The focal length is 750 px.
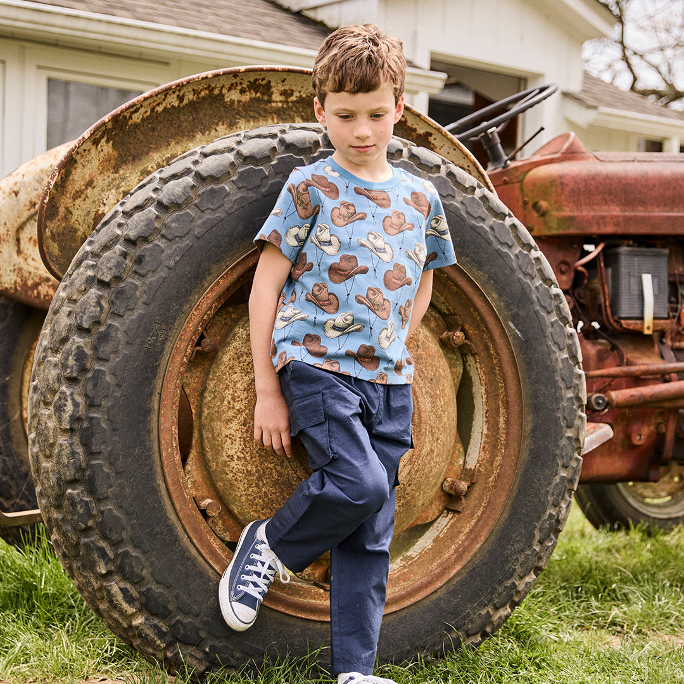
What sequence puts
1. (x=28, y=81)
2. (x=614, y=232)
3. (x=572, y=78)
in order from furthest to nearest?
(x=572, y=78) > (x=28, y=81) > (x=614, y=232)

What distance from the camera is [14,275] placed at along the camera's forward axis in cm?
239

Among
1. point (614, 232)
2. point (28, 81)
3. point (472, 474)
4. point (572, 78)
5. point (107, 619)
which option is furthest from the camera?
point (572, 78)

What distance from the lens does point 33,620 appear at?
2047mm

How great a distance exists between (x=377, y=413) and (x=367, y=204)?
466 mm

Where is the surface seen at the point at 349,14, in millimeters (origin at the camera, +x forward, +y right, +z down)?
(7527, 73, -3293)

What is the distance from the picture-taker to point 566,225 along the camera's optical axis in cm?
275

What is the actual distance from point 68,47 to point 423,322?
510 centimetres

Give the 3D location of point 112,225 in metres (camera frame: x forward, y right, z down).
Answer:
(1.61, -0.49, -0.25)

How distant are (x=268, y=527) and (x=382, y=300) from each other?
56 centimetres

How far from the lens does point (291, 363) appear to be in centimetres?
159

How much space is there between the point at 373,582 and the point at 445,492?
0.39 metres

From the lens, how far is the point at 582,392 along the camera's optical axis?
2.01 metres

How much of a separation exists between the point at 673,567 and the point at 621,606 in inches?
18.8

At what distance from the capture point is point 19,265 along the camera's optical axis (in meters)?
2.39

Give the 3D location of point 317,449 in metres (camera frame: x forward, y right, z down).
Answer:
(1.60, -0.05, 0.23)

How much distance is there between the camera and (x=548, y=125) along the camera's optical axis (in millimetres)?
8891

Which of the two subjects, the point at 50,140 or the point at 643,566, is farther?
the point at 50,140

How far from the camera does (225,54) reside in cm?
586

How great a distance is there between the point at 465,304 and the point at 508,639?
0.97 meters

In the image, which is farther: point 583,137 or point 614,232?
point 583,137

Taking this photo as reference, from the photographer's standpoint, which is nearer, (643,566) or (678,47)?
(643,566)

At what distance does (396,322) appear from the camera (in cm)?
169
